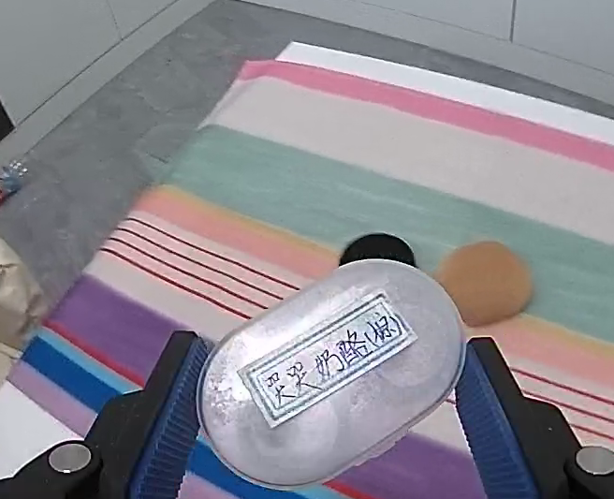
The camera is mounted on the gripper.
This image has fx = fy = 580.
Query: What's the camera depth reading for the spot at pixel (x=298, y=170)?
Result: 49.9 cm
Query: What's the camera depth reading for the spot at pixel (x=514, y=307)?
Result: 38.2 cm
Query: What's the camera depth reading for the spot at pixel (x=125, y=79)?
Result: 142.5 cm
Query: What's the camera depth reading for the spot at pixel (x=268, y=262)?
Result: 44.4 cm
